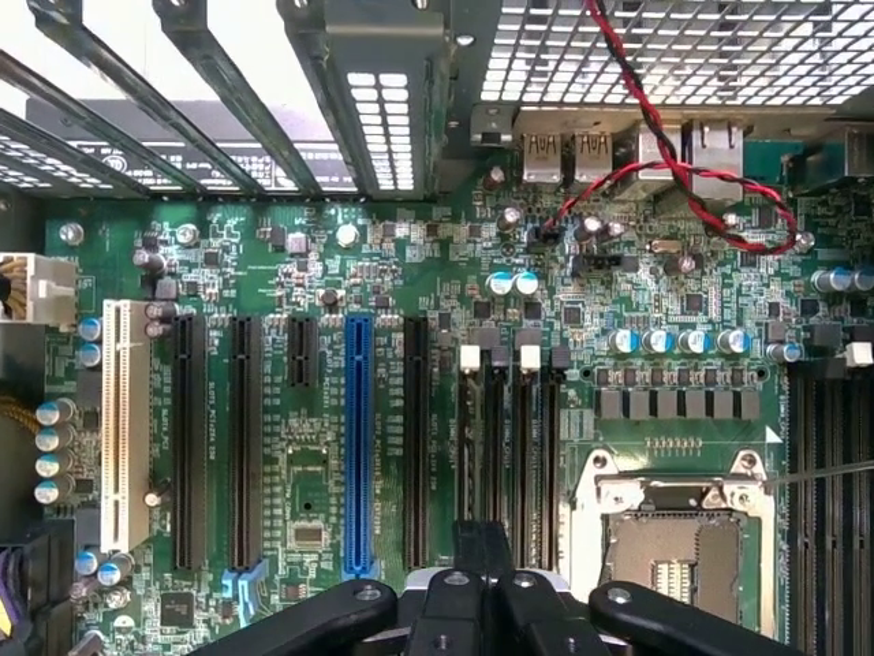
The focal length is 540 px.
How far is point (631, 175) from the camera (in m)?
0.178
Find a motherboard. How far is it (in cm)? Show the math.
Pixel: (305, 386)
Opposite edges: (58, 413), (788, 394)
Apparent size = sqrt((788 - 58)**2 + (413 - 394)**2) = 730 px
True size ~ 26.8 cm
Distance from the camera = focal length * true size / apparent size = 540 * 26.8 / 730 = 19.8 cm
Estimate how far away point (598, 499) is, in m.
0.197
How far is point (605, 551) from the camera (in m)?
0.197
